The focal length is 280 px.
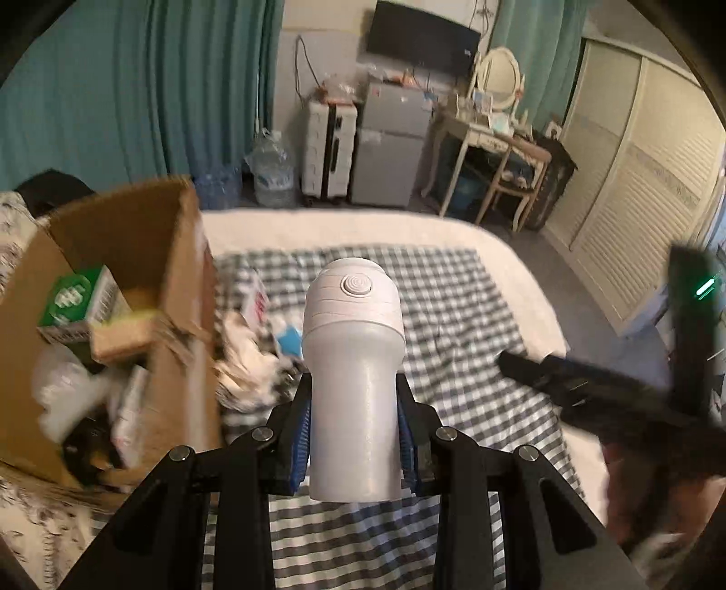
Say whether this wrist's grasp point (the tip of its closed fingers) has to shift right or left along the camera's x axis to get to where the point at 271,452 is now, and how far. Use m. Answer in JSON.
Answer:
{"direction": "left", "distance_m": 0.026}

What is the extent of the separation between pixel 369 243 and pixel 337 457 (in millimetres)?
363

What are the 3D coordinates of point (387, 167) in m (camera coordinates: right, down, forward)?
(0.209, -0.855, 1.494)

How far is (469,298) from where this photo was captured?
1.229 feet

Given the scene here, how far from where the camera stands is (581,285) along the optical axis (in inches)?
62.73

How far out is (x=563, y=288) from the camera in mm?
1511

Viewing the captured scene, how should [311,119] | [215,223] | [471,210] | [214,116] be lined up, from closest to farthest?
1. [215,223]
2. [311,119]
3. [214,116]
4. [471,210]

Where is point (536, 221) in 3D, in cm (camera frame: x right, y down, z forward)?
(151.4, -73.9, 185.7)

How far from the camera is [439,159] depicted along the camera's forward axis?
5.625 ft

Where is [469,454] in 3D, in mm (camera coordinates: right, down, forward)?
(35, 43, 70)

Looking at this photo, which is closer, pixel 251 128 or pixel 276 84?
pixel 276 84

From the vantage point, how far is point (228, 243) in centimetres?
37.5

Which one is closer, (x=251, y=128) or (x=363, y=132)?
(x=363, y=132)

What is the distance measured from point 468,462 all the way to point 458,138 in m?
1.851

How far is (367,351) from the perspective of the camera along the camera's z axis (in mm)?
104

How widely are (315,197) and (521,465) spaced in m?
1.736

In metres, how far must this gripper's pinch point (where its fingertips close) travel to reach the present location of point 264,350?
0.138

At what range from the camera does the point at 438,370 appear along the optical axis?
299 millimetres

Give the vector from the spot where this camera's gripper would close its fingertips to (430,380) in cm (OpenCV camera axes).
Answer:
(8.5, 4.0, 16.0)

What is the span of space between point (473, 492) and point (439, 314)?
1.015ft

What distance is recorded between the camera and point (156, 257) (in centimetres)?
25.9

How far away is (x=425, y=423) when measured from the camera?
0.091 metres

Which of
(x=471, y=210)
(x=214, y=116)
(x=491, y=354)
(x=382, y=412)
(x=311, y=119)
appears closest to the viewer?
(x=382, y=412)

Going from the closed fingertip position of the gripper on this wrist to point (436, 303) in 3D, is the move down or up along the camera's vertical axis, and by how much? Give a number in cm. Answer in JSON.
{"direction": "up", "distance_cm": 4.5}

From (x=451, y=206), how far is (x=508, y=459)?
2.021m

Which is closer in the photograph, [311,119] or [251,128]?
[311,119]

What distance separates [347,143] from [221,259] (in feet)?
4.333
